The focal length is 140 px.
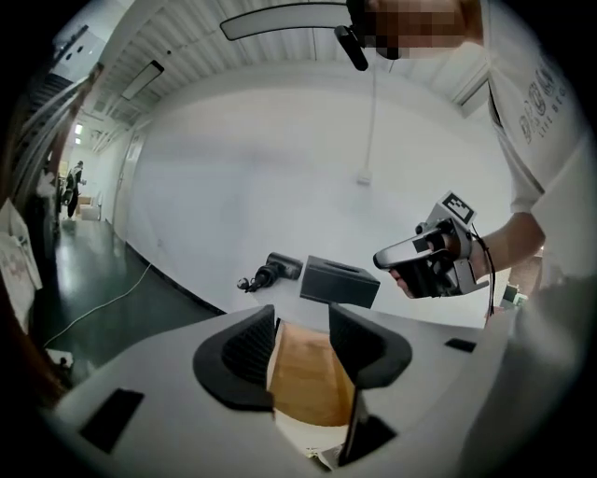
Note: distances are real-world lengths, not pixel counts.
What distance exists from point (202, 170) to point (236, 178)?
1.308 feet

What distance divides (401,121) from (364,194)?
2.282 ft

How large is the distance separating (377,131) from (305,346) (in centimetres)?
127.6

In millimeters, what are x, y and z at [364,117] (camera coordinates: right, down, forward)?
(463, -866, 776)

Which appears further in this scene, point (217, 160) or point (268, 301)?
point (217, 160)

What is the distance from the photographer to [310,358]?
0.354 m

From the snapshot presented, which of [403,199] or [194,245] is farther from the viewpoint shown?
[194,245]

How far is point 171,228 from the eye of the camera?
1112mm

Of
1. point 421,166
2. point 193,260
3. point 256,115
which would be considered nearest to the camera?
point 421,166

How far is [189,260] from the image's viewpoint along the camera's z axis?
1075 mm

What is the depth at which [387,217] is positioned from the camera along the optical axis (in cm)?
78.9

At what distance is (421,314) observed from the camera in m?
0.748

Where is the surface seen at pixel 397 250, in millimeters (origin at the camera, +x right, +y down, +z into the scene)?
(140, 19, 178)

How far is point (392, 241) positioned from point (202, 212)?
1.418 m

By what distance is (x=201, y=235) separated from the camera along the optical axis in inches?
40.78

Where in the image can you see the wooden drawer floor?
(308, 383)

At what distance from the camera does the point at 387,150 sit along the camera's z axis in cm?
76.7

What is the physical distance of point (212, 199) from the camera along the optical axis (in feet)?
3.283
